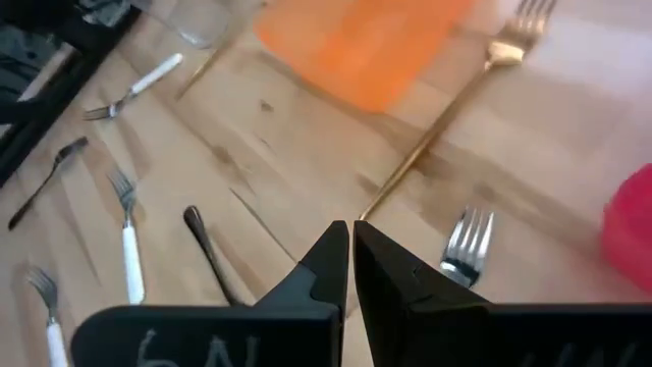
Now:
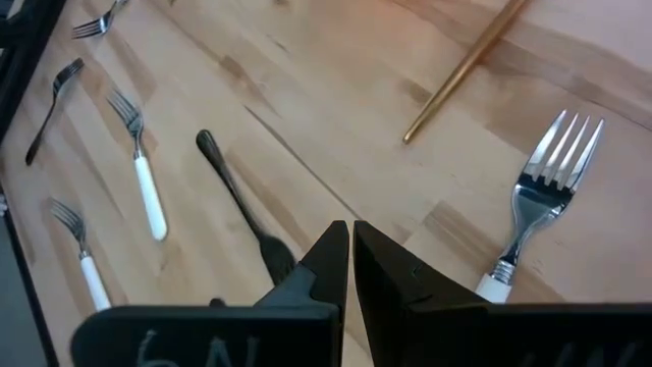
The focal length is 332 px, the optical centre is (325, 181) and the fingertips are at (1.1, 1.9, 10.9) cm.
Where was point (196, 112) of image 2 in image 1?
[186, 190]
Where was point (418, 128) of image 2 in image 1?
[369, 213]
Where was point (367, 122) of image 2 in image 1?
[330, 207]
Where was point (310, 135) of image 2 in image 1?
[283, 214]
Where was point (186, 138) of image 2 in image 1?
[174, 213]
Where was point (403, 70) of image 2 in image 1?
[359, 168]
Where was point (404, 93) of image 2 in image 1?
[359, 185]
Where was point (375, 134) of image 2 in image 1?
[336, 216]
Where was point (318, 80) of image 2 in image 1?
[293, 170]
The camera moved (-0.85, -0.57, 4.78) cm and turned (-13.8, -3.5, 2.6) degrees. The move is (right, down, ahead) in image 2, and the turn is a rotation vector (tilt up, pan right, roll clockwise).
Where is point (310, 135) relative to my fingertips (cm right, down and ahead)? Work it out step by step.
Same point in image 1: (283, 214)
Lens distortion: small
Corrected for the turn = (283, 214) rotated by (13.8, 3.5, -2.6) degrees = (303, 135)
Shift in x = 303 - 310 = -7 px, too small to triangulate
Depth by eye ≈ 23.6 cm
Right of the camera = (x - centre x) · depth / focal length = (310 - 325) · 23.6 / 332 = -1.1 cm
Down from the camera = (y - centre y) · depth / focal length = (135 - 181) · 23.6 / 332 = -3.3 cm
Offset = (right, down, depth) - fingertips = (-1.1, -3.3, 23.6) - (1.1, 1.9, 10.9) = (-2.2, -5.2, 12.7) cm
Between the fingers? no
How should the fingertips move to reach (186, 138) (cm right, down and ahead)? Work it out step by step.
Same point in image 1: (174, 213)
Lens distortion: small, but the point shifts too little to triangulate reliably
Depth by eye ≈ 30.3 cm
Right of the camera = (x - centre x) · depth / focal length = (186 - 325) · 30.3 / 332 = -12.7 cm
Down from the camera = (y - centre y) · depth / focal length = (138 - 181) · 30.3 / 332 = -3.9 cm
Offset = (right, down, depth) - fingertips = (-12.7, -3.9, 30.3) - (1.1, 1.9, 10.9) = (-13.8, -5.8, 19.4) cm
Between the fingers? no
